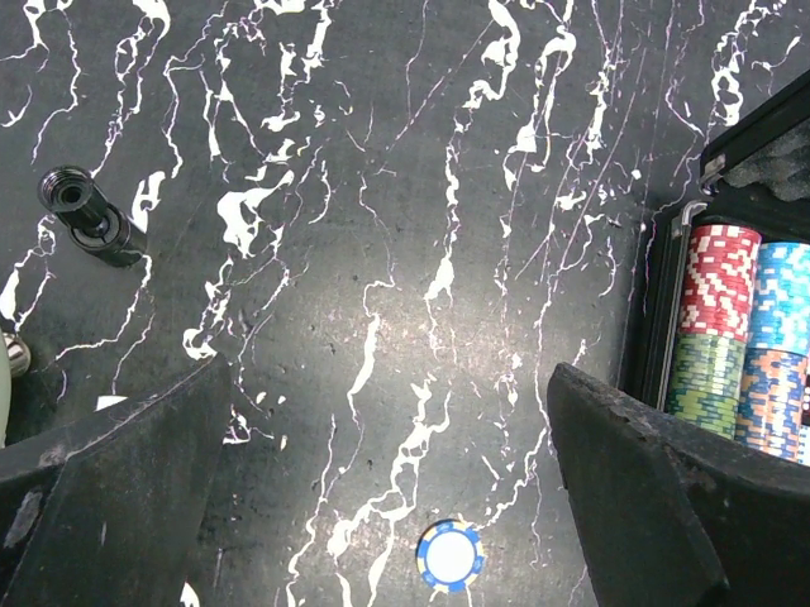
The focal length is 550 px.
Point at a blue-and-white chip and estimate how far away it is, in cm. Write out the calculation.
Location: (451, 554)
Opposite edges: (417, 564), (483, 546)
Size in the image = √((483 − 417)² + (564 − 546)²) = 68 px
True size ≈ 4.0 cm
Distance = focal length × true size / size in the image = 550 × 4.0 / 68 = 32.4 cm
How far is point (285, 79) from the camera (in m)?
0.333
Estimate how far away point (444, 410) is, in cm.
32.9
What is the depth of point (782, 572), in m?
0.060
